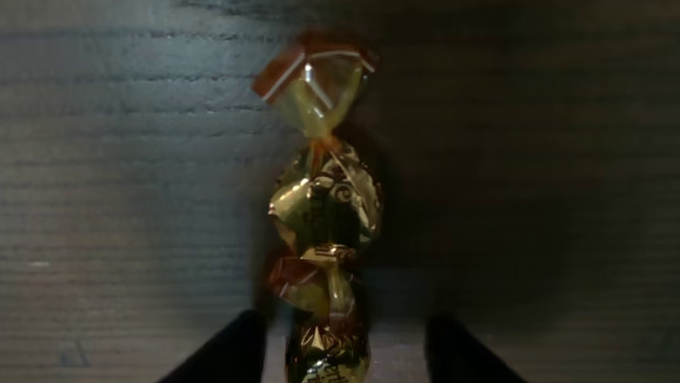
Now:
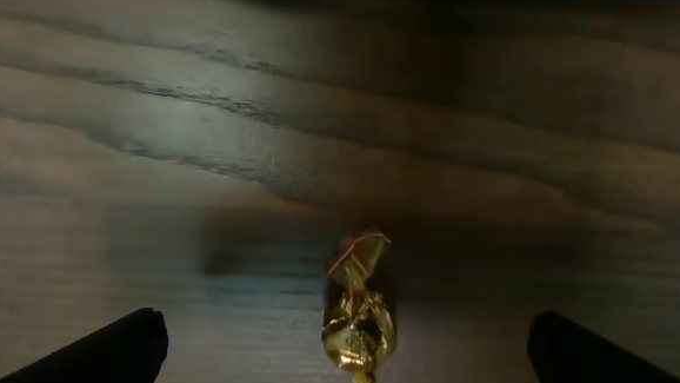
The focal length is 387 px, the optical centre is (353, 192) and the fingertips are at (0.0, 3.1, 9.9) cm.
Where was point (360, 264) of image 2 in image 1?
[323, 98]
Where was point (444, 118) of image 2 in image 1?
out of view
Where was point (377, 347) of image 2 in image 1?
[354, 227]
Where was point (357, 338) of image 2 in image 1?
[320, 213]
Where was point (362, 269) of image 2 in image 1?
[327, 106]
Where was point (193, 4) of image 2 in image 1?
out of view
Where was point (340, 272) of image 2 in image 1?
[286, 105]
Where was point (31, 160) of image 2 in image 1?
out of view
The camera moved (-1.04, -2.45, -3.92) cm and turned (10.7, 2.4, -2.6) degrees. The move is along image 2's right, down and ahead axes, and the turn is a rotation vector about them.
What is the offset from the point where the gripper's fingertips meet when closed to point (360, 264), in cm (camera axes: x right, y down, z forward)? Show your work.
Match in image 1: (323, 98)
Lens distortion: small
Without the rotation = (323, 98) rotated by (-10.7, -2.4, 2.6) degrees = (310, 170)
Disparity in y = 170 − 264 = -94 px
Pixels from centre = 170 − 192 = -22 px
Depth = (focal length × move down − pixels from centre × move ahead) ÷ disparity = (387 × (-2.45) − (-22) × (-3.92)) ÷ (-94) = (-948.15 − 86.24) ÷ (-94) = -1034.39 ÷ (-94) = 11.0 cm
Right of the camera = (x − centre x) × depth ÷ focal length = (360 − 353) × 11.0 ÷ 387 = 0.2 cm
Down from the camera = (y − centre y) × depth ÷ focal length = (264 − 192) × 11.0 ÷ 387 = 2.0 cm
From the fingertips = (right, down, depth) − fingertips = (0.2, 2.0, 11.0) − (0.0, 3.1, 9.9) = (0.2, -1.1, 1.1) cm
If I closed now, would that point be between the fingertips? maybe
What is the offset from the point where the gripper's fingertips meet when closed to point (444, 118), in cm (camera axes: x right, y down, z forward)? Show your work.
Match in image 1: out of view, so can't triangulate
Depth ≈ 10.8 cm
Right of the camera = (x − centre x) × depth ÷ focal length = (444 − 353) × 10.8 ÷ 387 = 2.5 cm
Down from the camera = (y − centre y) × depth ÷ focal length = (118 − 192) × 10.8 ÷ 387 = -2.1 cm
From the fingertips = (right, down, depth) − fingertips = (2.5, -2.1, 10.8) − (0.0, 3.1, 9.9) = (2.5, -5.2, 0.9) cm
If I closed now, would that point be between the fingertips? no
